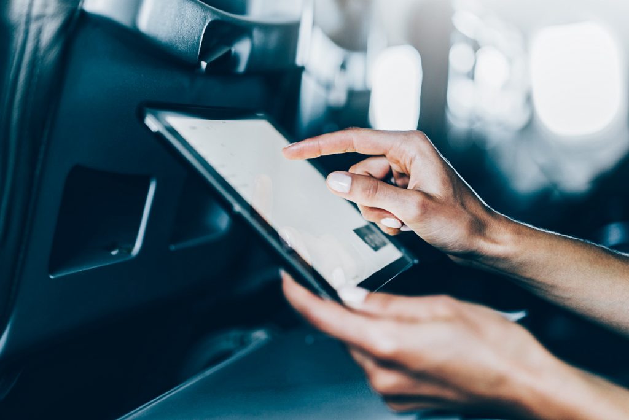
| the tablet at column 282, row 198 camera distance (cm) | 42 |
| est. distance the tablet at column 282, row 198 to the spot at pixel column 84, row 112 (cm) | 14 |
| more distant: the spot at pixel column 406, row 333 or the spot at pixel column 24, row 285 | spot at pixel column 24, row 285 |
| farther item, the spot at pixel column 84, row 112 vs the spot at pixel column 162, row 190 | spot at pixel column 162, row 190 |
